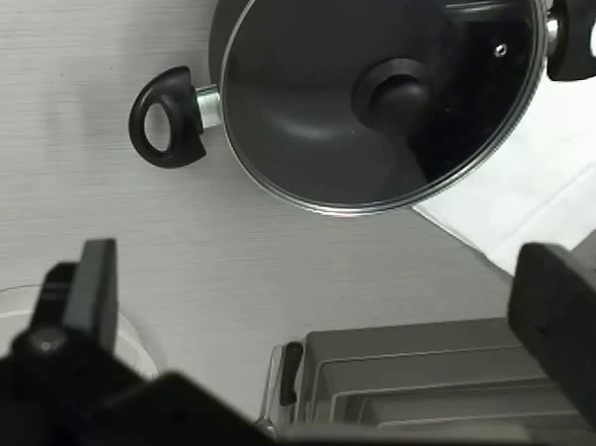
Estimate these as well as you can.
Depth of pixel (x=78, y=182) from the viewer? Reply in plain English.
The z-distance from the camera to pixel (x=78, y=182) is 0.669 metres.
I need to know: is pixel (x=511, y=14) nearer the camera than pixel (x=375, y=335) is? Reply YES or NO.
YES
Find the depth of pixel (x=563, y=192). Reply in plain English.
Pixel (x=563, y=192) lies at roughly 0.819 metres from the camera.
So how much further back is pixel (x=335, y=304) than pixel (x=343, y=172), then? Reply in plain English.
Seen from the camera, pixel (x=335, y=304) lies further off than pixel (x=343, y=172) by about 0.227 metres.
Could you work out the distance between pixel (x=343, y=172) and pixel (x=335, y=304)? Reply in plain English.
The Euclidean distance from pixel (x=343, y=172) to pixel (x=335, y=304) measures 0.264 metres.
